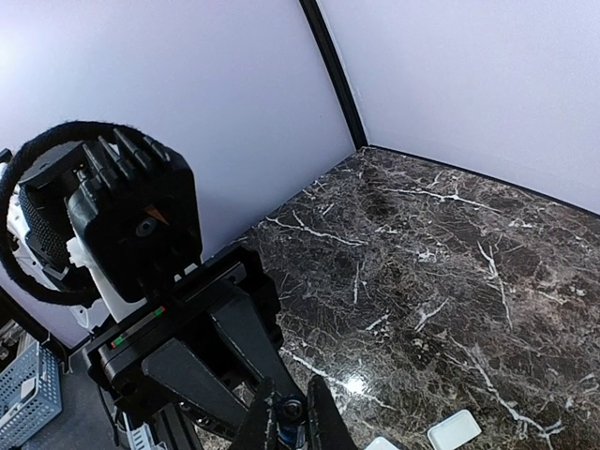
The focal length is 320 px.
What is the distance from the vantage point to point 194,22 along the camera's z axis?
0.586m

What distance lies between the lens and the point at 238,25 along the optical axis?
25.21 inches

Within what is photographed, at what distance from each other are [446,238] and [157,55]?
0.672 m

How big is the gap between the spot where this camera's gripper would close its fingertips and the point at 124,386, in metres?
0.079

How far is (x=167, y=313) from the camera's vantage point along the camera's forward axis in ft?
0.429

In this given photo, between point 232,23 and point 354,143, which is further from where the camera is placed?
point 354,143

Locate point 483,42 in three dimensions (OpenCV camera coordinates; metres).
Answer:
(0.333, -0.318, 0.426)

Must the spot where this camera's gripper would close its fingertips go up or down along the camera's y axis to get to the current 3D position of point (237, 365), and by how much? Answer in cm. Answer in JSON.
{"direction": "down", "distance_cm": 2.2}

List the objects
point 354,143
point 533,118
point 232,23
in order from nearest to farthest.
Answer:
point 533,118 → point 232,23 → point 354,143

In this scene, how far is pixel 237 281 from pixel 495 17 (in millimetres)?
560

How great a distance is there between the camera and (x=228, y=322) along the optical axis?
12.8 cm

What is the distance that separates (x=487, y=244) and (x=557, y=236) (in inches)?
5.02

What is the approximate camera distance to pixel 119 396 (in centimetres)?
12.0

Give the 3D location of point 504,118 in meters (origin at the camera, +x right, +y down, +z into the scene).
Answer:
(0.396, -0.199, 0.482)

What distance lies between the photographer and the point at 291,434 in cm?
8.4

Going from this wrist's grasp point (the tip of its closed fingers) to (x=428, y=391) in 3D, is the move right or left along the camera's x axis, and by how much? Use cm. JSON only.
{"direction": "right", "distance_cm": 16.9}

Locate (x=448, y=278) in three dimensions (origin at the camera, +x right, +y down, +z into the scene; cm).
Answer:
(24.1, 8.1, 44.8)

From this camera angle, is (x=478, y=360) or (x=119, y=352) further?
(x=478, y=360)

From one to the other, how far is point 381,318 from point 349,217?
262 millimetres

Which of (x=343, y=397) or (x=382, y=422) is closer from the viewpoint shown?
(x=382, y=422)

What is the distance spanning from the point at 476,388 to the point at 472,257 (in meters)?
0.218

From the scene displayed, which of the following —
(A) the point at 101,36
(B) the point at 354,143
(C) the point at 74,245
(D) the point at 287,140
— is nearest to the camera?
(C) the point at 74,245

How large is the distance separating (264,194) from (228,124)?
0.678 feet

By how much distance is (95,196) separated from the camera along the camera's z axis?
6.8cm

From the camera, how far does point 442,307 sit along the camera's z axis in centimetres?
41.7

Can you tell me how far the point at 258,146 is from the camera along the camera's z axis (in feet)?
2.543

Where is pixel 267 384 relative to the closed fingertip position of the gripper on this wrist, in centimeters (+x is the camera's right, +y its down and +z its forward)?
(-0.7, -0.7, -0.9)
